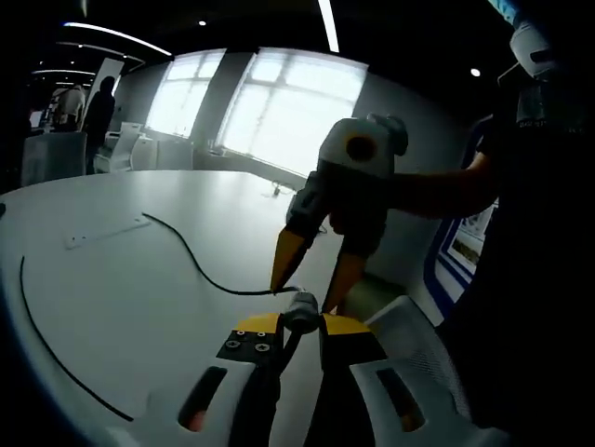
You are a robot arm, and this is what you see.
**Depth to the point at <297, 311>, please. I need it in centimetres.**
10.4

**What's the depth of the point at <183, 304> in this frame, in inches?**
11.5

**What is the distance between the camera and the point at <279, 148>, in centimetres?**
252.1

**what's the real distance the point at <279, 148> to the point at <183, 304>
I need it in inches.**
99.5

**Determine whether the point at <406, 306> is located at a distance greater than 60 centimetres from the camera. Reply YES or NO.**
NO.

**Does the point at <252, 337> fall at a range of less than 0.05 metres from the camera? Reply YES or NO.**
NO.

